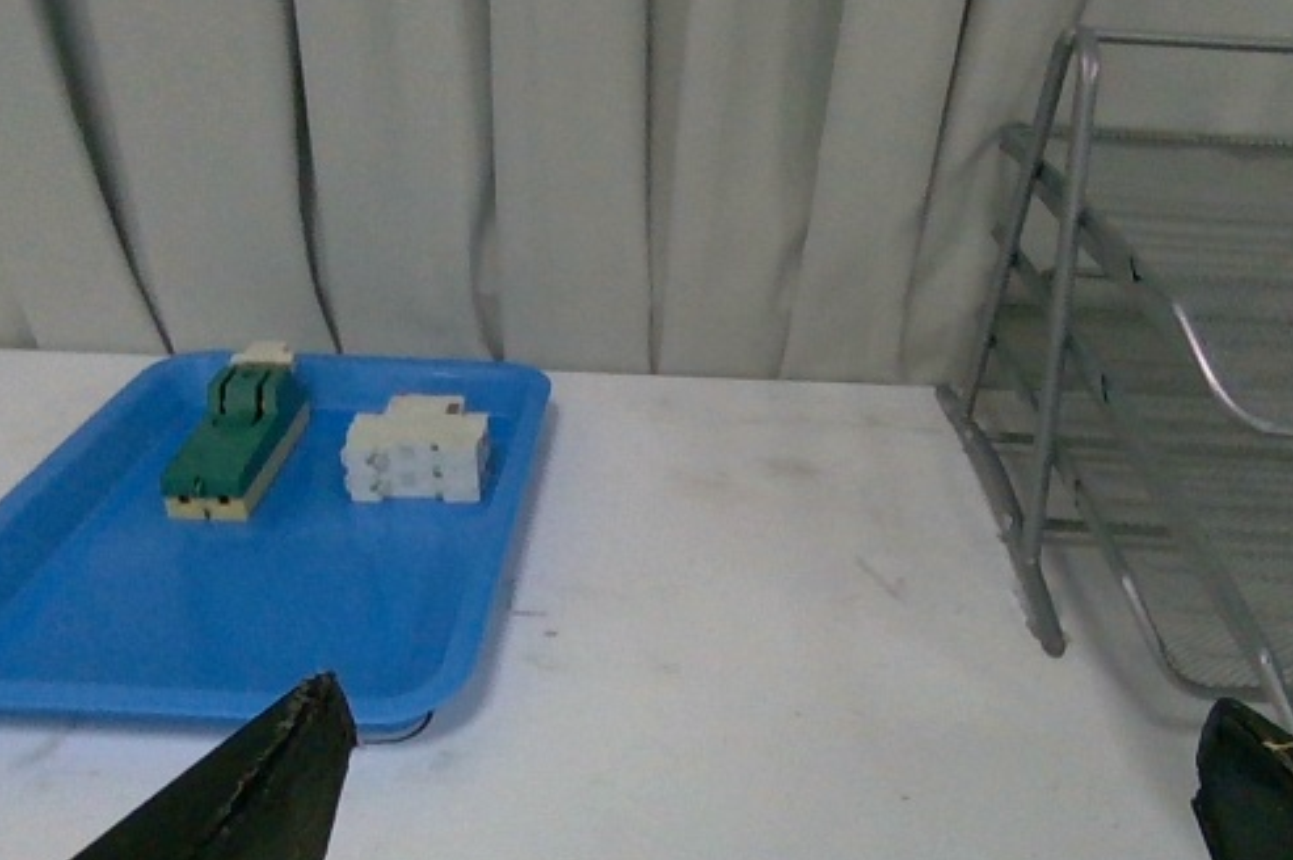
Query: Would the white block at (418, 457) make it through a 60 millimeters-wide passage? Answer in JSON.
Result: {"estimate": false}
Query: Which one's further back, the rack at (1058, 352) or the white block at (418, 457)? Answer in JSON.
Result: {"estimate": "white block"}
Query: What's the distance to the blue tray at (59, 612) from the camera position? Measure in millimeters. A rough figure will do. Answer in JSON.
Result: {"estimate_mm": 509}
